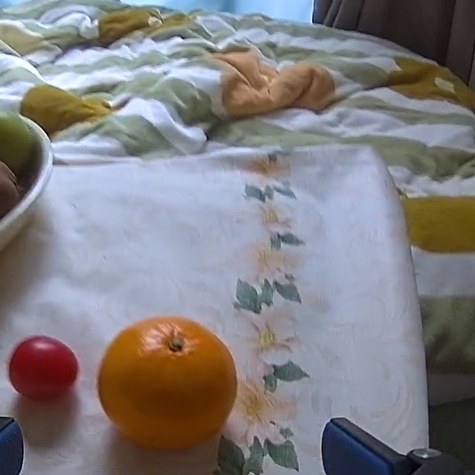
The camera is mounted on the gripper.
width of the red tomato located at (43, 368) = 3.1 cm
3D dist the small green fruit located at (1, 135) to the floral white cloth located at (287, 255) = 19.7 cm
